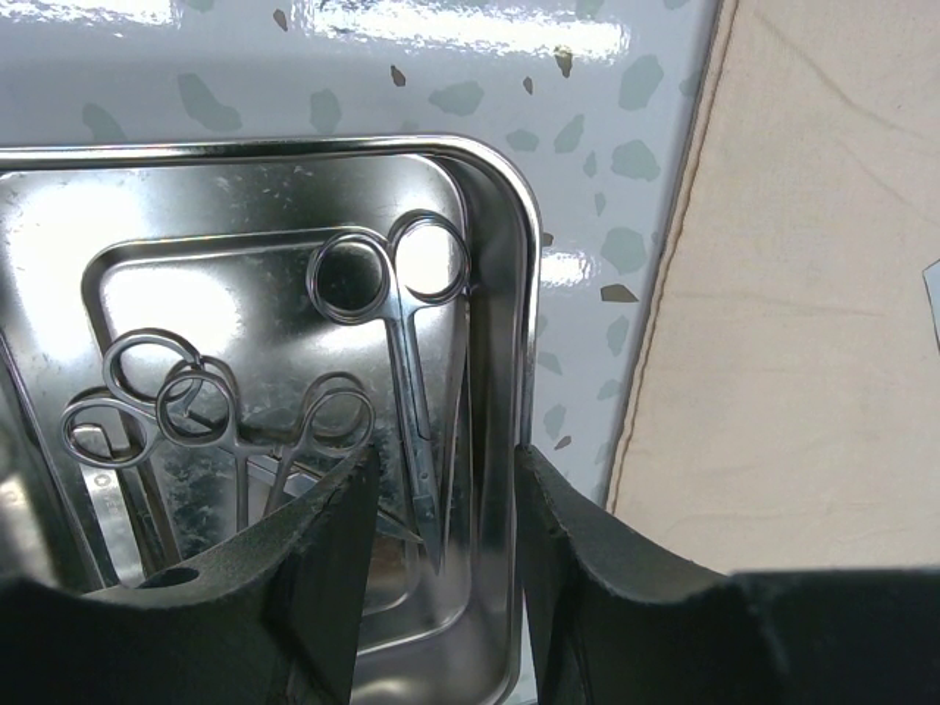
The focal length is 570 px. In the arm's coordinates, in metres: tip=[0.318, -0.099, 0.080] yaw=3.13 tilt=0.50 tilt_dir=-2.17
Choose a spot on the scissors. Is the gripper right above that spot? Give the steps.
Scissors: pixel (397, 301)
Spot straight below the gripper: (402, 352)
Offset right in the picture ≈ 0.000 m
Offset up in the picture ≈ 0.019 m
Picture right, in the arm's axes = (cos(yaw), sin(yaw)) = (cos(3.13), sin(3.13)) = (-1.000, 0.012)
Picture up, in the arm's axes = (-sin(yaw), cos(yaw)) = (-0.012, -1.000)
Move = offset right × picture right + offset up × picture up = 0.000 × (-1.000, 0.012) + 0.019 × (-0.012, -1.000) = (0.000, -0.019) m
Target = tip + move = (0.318, -0.099) + (0.000, -0.019) = (0.318, -0.118) m
Distance to move = √(0.000² + (-0.019)²) = 0.019 m
Lined up (within 0.02 m)? 0.019 < 0.02, so yes
